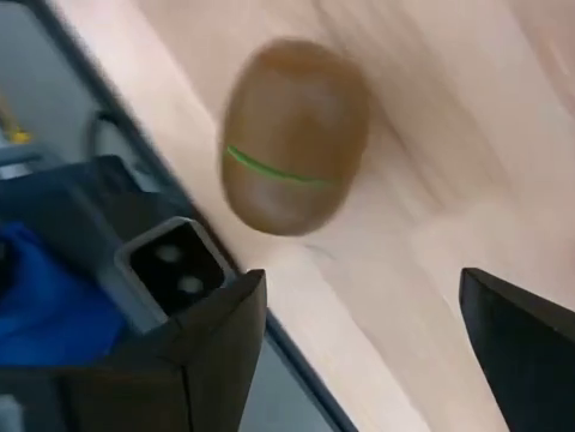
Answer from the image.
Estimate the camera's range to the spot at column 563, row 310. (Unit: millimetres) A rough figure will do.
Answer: 72 millimetres.
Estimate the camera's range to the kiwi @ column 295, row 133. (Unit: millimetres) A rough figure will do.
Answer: 118 millimetres.
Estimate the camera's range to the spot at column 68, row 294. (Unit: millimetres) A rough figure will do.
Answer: 700 millimetres.
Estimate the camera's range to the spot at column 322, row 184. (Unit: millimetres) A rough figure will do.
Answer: 124 millimetres.
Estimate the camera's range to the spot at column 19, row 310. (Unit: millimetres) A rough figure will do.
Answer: 661 millimetres.
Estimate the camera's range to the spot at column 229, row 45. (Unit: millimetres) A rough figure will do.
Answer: 162 millimetres.
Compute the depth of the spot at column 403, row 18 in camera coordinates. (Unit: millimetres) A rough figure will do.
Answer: 124 millimetres.
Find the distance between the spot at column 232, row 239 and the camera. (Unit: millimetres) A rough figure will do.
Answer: 208 millimetres.
